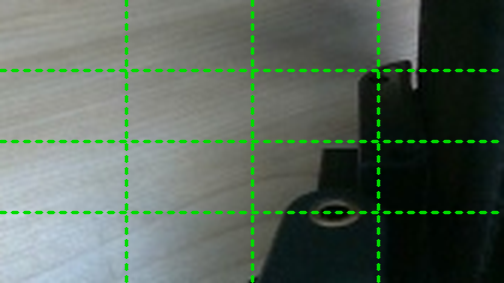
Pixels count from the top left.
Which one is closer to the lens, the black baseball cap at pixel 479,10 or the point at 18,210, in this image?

It's the black baseball cap at pixel 479,10.

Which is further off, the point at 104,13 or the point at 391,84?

It's the point at 104,13.

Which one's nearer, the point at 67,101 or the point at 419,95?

Should be the point at 419,95.

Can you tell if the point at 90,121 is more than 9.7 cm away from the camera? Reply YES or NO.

YES.

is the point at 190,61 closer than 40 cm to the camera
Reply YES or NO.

YES.

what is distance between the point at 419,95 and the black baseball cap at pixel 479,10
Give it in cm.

The distance is about 4.3 cm.

